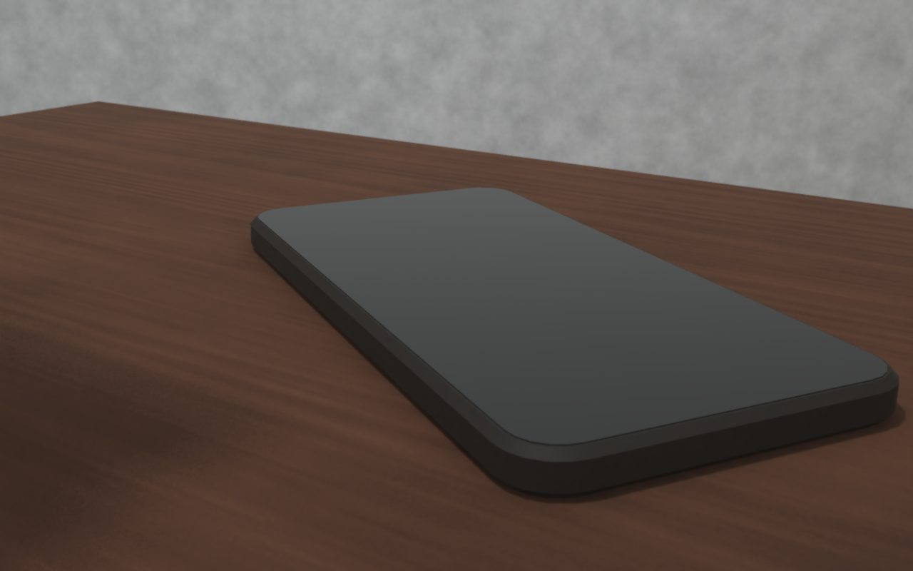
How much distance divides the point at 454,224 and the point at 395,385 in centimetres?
8.1

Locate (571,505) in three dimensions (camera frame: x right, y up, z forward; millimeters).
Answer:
(16, -31, 156)

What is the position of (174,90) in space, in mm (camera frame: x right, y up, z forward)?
(-582, 403, 2288)

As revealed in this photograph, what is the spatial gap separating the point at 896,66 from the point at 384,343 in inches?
85.53

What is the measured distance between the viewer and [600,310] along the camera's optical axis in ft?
0.688

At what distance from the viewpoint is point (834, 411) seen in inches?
6.82

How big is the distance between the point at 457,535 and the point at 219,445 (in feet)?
0.152

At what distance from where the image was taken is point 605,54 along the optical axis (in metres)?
2.186

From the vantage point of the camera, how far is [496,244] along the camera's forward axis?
253mm

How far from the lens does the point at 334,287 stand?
0.734 feet

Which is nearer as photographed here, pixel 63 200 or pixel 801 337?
pixel 801 337

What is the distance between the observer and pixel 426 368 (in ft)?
0.601

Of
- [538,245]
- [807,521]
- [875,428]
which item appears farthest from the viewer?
[538,245]

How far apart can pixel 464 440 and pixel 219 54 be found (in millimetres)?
2199

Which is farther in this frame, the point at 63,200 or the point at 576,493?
the point at 63,200

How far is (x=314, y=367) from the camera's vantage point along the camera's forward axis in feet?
0.670

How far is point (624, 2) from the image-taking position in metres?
2.152
